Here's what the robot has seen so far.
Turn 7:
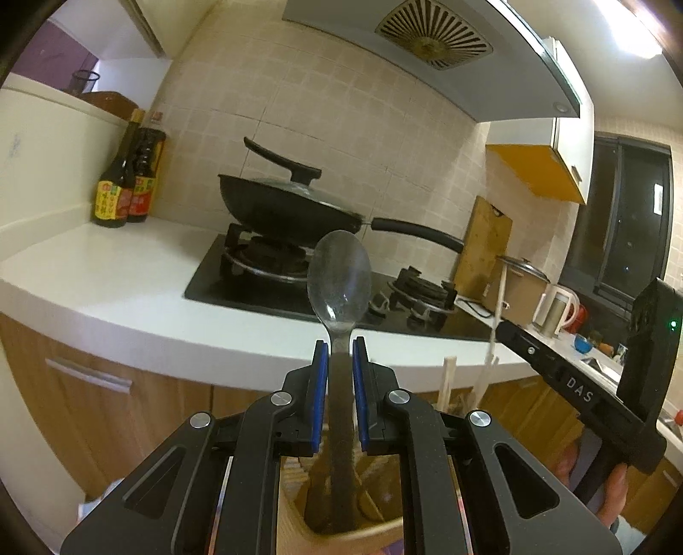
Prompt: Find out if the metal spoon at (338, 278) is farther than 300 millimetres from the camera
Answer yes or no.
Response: no

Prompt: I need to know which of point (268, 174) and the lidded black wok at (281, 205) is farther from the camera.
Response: point (268, 174)

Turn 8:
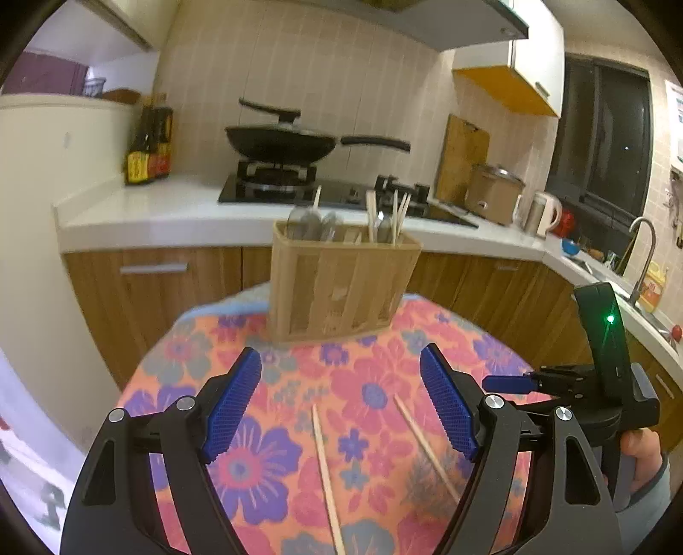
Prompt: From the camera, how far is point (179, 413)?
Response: 65 millimetres

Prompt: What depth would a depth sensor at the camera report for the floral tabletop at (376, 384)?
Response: 302 millimetres

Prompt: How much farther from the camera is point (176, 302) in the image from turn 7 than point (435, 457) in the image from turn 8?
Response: 48 millimetres

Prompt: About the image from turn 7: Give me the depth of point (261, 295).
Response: 371 millimetres

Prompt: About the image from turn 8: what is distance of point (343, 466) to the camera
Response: 203 millimetres

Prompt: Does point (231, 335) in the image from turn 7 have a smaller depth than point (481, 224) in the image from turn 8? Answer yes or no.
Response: yes

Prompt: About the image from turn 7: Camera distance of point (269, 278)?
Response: 452 millimetres

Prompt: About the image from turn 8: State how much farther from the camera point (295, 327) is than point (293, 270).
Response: 46 millimetres

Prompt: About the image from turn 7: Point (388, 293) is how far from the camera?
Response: 639 millimetres

